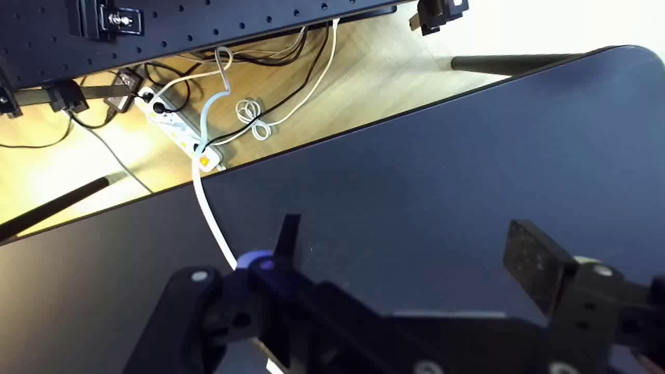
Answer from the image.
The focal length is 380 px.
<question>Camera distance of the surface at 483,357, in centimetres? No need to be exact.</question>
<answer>That's 8 cm.</answer>
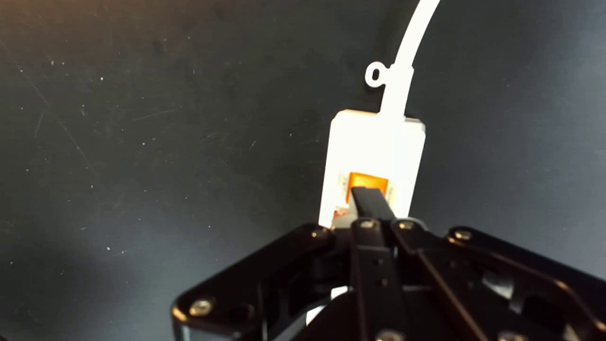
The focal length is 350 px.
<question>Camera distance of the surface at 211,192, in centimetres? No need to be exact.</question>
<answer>That's 27 cm.</answer>
